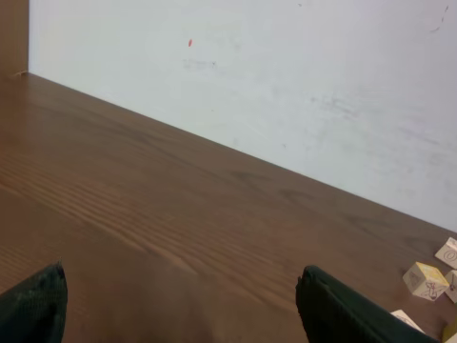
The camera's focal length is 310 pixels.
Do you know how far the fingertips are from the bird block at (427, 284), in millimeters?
Estimated at 424 mm.
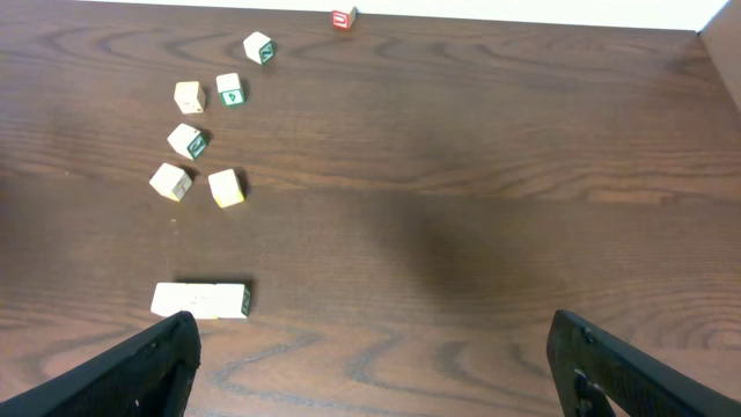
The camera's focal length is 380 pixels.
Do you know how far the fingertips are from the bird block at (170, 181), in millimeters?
Estimated at 429 mm.
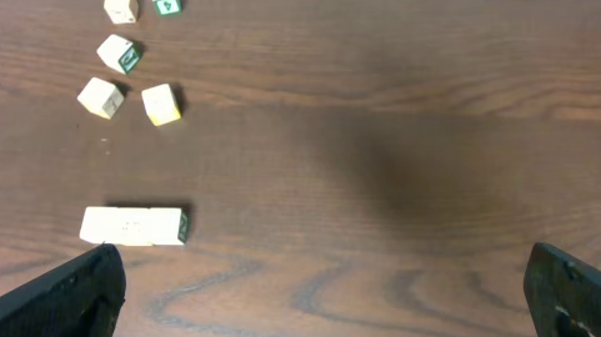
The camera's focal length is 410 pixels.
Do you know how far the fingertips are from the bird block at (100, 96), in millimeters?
Estimated at 430 mm.
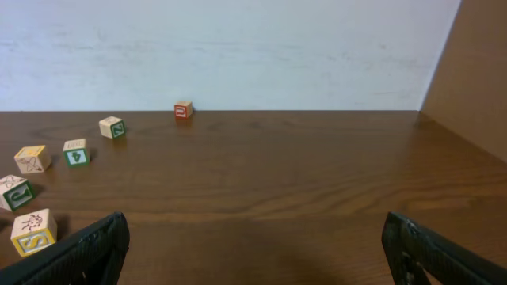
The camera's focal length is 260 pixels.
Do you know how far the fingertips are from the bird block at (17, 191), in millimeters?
Estimated at 368 mm.
